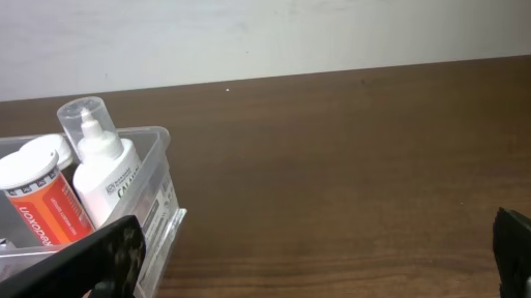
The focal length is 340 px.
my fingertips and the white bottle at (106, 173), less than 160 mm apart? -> No
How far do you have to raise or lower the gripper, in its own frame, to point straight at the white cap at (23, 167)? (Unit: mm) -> 40 mm down
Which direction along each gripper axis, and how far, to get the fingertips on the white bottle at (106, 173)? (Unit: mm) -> 146 mm to the left, 72 mm down, 130 mm forward
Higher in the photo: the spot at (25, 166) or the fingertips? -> The spot at (25, 166)
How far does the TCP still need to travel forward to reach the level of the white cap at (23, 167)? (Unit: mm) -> 90 mm
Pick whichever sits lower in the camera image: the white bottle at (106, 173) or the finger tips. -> The finger tips
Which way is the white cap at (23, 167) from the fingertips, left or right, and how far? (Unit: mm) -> 165 mm to the left
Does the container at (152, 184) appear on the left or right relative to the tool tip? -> Left
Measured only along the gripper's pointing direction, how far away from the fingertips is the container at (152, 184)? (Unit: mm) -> 142 mm
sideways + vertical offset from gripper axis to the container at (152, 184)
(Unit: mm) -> 120 mm to the left, 90 mm down
